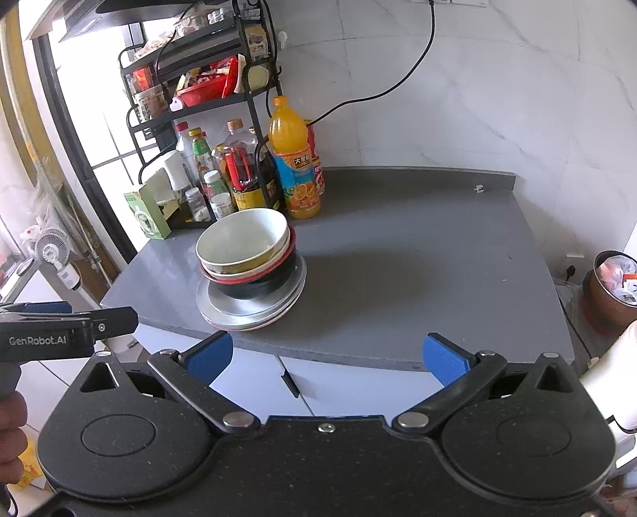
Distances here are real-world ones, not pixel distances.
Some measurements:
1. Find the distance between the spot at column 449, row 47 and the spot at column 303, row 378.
30.8 inches
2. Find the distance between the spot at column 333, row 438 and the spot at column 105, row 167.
56.0 inches
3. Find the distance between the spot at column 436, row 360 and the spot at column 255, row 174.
24.1 inches
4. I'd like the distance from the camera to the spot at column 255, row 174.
25.0 inches
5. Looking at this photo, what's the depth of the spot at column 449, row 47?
19.7 inches
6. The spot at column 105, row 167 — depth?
39.0 inches
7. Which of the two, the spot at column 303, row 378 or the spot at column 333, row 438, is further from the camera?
the spot at column 303, row 378
